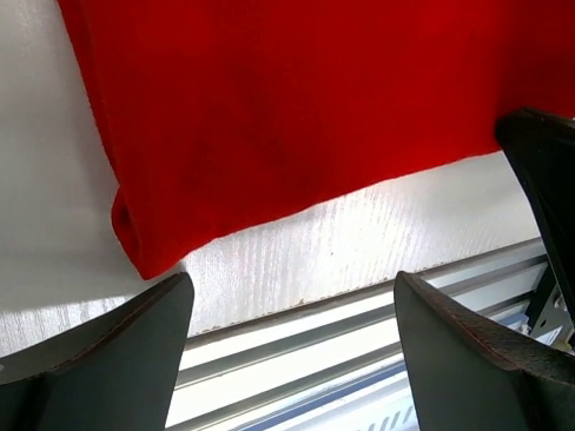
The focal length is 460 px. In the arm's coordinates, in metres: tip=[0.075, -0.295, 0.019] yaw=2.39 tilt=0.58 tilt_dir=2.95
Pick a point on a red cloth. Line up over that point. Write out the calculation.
Red cloth: at (269, 77)
Spot straight below the gripper: (255, 255)
Offset right in the picture: about 0.004 m
Offset up in the picture: about 0.062 m
Picture right, in the arm's axes = (cos(yaw), sin(yaw)) = (cos(2.39), sin(2.39)) = (-0.731, 0.683)
Picture up, in the arm's axes = (-sin(yaw), cos(yaw)) = (-0.683, -0.731)
Move = offset right * picture right + offset up * picture up = 0.004 * (-0.731, 0.683) + 0.062 * (-0.683, -0.731) = (-0.045, -0.043) m
Target = tip + move = (0.075, -0.295) + (-0.045, -0.043) = (0.030, -0.338) m
Distance to move = sqrt((-0.045)^2 + (-0.043)^2) = 0.062 m
Lined up before the move (within 0.02 m)? 0.062 >= 0.02, so no
